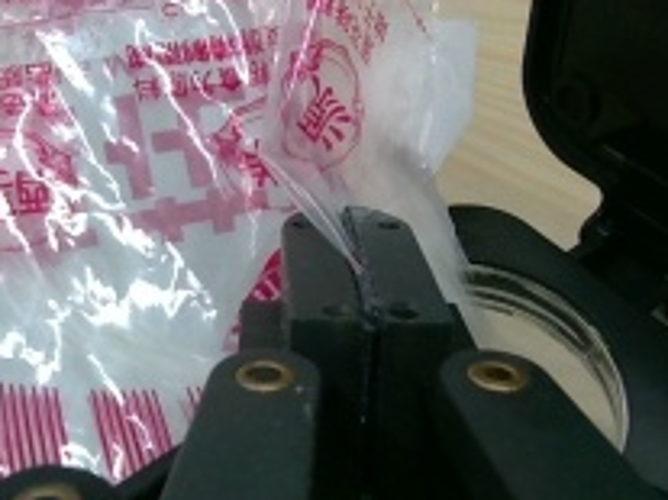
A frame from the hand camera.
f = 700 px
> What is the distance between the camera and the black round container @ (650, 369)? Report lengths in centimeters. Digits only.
11.7
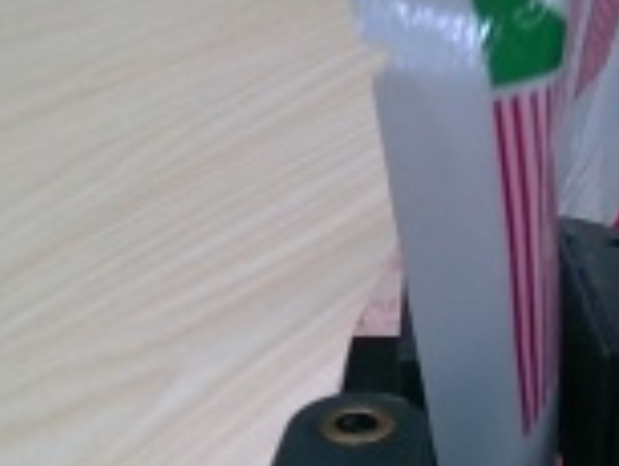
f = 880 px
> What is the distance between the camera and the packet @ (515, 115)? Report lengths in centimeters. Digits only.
6.7
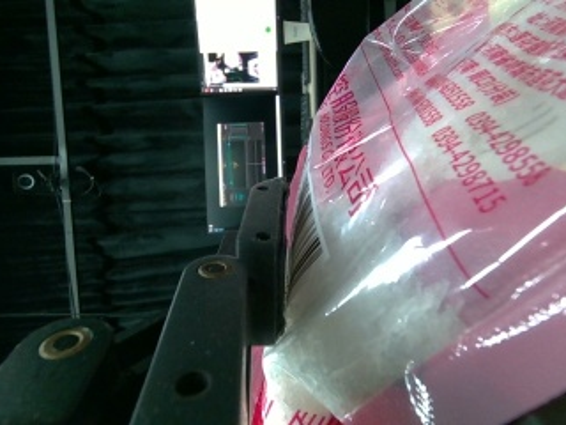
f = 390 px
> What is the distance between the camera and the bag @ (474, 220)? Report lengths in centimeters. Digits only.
6.4
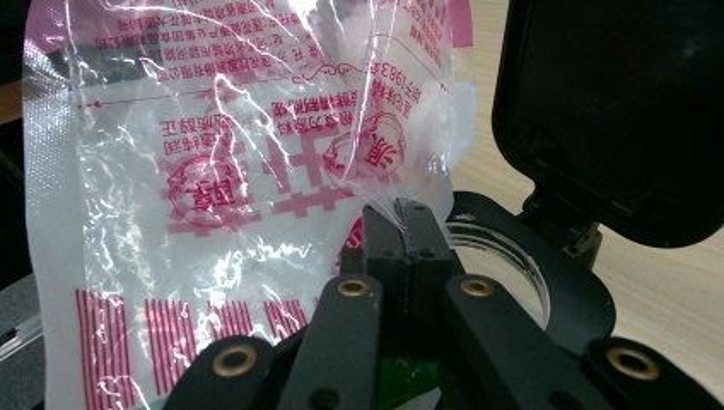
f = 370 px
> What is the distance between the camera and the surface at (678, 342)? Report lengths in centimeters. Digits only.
16.5
